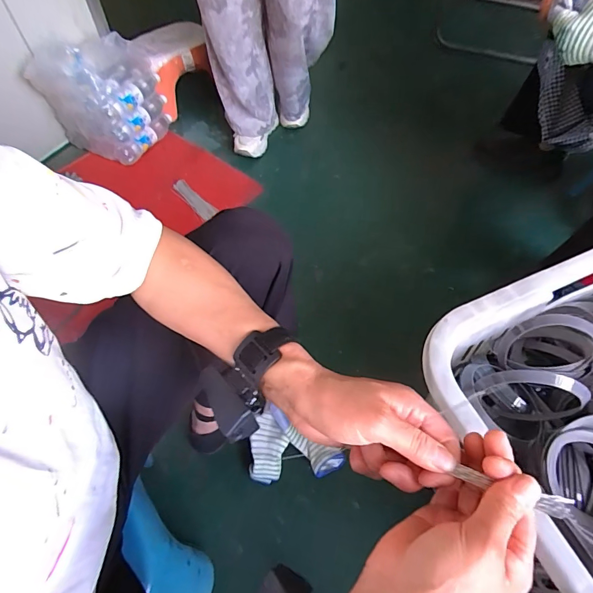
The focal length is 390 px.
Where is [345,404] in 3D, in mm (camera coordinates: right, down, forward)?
(36, 79, 287)

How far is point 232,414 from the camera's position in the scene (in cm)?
33.1

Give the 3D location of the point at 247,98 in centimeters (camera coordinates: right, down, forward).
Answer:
(-14.0, -56.7, 112.2)

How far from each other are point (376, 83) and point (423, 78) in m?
0.17

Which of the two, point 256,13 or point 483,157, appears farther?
point 483,157

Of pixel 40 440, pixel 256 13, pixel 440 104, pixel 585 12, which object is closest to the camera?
pixel 40 440

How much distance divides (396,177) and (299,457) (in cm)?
84.3

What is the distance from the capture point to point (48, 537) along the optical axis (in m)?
0.27

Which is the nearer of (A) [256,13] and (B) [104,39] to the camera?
(A) [256,13]

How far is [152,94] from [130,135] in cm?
14.8

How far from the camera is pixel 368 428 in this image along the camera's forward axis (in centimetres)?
28.1

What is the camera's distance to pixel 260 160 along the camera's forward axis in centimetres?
124.0

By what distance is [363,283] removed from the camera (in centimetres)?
101.5

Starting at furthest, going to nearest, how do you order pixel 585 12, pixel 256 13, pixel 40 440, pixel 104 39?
pixel 104 39 → pixel 256 13 → pixel 585 12 → pixel 40 440

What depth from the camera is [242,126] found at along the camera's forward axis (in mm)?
1201

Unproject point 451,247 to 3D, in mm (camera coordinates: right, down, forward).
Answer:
(395, -126, 1001)

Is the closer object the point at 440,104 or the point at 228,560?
the point at 228,560

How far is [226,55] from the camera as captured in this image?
100.9 centimetres

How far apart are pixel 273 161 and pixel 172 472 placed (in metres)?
0.93

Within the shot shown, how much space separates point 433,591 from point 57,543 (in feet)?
0.84

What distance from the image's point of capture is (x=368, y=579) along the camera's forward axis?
25.9cm

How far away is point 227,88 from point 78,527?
1104mm

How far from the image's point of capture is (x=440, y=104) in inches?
50.55
